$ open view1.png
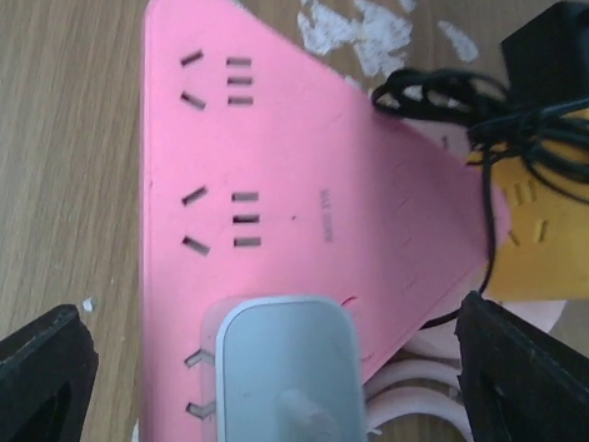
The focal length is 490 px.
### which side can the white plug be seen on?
right

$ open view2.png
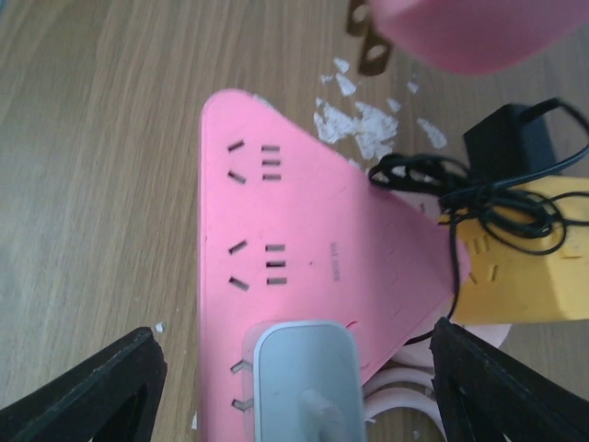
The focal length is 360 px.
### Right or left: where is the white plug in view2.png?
right

